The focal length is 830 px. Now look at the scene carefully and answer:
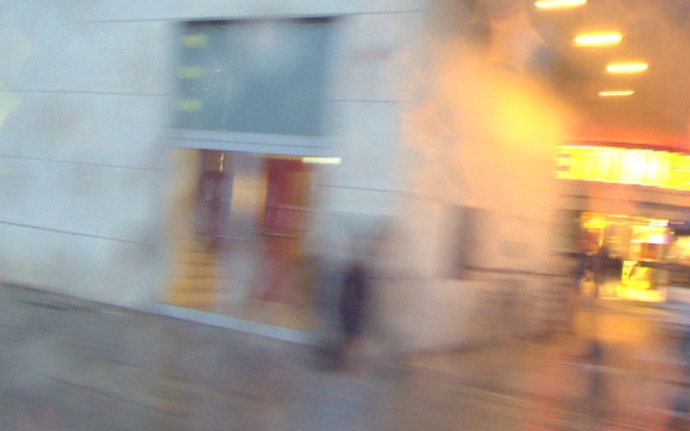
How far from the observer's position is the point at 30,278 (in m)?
11.7

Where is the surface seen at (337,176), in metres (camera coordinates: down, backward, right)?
(-0.41, -9.13, -0.07)

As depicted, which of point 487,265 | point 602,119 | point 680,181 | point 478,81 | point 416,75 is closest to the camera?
point 416,75

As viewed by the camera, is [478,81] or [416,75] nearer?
[416,75]

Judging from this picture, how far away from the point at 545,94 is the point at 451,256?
147 inches

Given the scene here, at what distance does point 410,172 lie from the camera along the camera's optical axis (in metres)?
9.05

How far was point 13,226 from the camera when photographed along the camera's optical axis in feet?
39.2

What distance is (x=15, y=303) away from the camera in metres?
11.8

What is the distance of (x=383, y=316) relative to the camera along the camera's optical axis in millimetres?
5351

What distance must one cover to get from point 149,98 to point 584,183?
1397cm

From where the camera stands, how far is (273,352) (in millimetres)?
9127

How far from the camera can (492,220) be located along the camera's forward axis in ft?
36.7

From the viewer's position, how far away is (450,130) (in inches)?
387

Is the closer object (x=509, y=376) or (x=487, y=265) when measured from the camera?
(x=509, y=376)

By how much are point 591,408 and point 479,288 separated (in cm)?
365

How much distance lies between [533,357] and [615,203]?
1148 cm

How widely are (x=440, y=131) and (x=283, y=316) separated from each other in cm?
272

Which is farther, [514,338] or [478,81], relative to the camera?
[514,338]

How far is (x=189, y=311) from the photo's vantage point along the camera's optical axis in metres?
10.3

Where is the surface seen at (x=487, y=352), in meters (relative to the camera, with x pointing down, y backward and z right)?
(1.78, -11.05, 1.93)

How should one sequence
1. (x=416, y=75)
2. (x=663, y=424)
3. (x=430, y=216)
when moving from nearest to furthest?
1. (x=663, y=424)
2. (x=416, y=75)
3. (x=430, y=216)

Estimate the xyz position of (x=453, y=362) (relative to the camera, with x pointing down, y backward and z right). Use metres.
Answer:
(1.72, -10.00, 1.33)

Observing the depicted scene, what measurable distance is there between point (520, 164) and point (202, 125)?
4.59 meters
